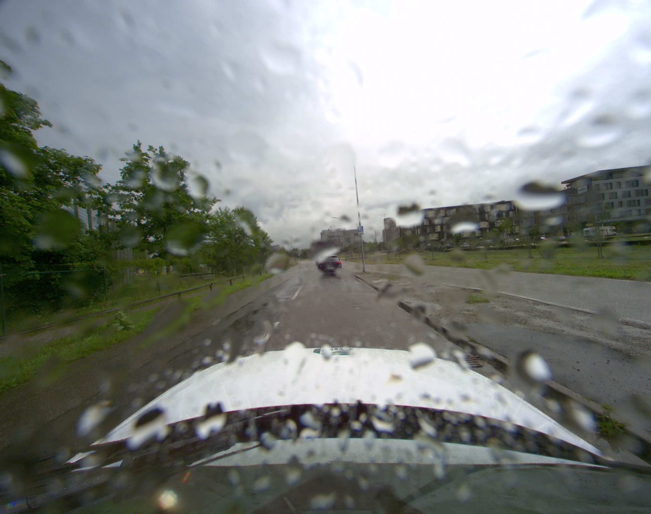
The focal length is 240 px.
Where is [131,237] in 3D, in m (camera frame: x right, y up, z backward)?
(-16.15, 1.44, -19.83)

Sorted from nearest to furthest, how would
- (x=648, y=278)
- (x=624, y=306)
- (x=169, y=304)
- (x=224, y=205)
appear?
(x=624, y=306) → (x=648, y=278) → (x=169, y=304) → (x=224, y=205)

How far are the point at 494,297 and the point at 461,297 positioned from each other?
2.50 feet

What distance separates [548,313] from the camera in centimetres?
463

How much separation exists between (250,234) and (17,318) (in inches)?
993

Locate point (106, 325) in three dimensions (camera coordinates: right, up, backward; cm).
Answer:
(-565, -174, -616)

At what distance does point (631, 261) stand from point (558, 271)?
141 inches

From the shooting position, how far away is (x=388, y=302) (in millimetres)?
7294

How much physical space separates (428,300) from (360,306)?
6.40ft

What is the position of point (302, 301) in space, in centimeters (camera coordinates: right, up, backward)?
(-88, -146, -785)

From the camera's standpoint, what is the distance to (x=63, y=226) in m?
11.8

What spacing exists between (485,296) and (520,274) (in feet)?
12.7

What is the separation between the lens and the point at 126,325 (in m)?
5.76

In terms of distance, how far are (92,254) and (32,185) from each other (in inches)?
132

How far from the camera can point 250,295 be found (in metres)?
9.76

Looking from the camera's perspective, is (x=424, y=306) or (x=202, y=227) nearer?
(x=424, y=306)

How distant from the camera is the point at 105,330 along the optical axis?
5739mm

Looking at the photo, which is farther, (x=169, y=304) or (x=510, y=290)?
(x=169, y=304)

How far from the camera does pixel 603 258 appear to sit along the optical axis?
11.0 meters

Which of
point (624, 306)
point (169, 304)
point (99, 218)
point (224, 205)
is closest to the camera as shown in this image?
point (624, 306)

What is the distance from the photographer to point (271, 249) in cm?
4502

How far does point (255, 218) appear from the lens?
115 feet

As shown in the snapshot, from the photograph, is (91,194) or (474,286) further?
(91,194)
